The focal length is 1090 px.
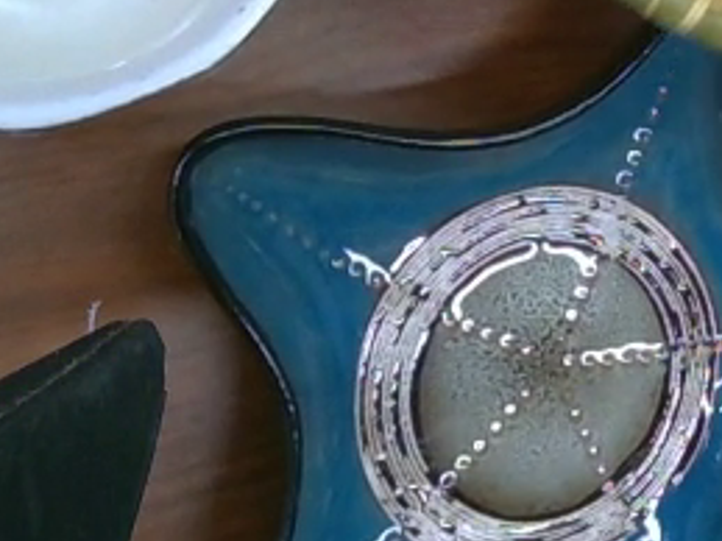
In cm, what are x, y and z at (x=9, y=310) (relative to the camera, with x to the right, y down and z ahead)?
(-7.7, 0.8, 25.9)

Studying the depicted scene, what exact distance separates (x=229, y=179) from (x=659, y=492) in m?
0.15

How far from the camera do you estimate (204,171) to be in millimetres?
225

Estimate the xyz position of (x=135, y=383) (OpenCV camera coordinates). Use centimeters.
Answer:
(-2.8, 1.4, 14.5)

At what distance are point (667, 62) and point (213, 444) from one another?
0.473 ft

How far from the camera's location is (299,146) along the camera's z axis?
0.23 meters

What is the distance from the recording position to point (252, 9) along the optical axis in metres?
0.15

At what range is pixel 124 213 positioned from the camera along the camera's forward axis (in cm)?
26.1

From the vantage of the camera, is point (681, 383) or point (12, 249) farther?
point (681, 383)

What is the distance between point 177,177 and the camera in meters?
0.22

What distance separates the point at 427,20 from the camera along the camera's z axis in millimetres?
269

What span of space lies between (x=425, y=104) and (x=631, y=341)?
86 mm

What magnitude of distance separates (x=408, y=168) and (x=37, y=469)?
0.14 metres

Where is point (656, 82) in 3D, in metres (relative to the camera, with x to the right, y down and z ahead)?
(0.073, -0.046, 0.259)

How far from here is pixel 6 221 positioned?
255 mm

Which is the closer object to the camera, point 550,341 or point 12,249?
point 12,249

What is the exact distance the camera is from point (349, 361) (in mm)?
270

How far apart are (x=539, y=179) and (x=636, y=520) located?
0.330ft

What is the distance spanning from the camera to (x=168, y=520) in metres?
0.28
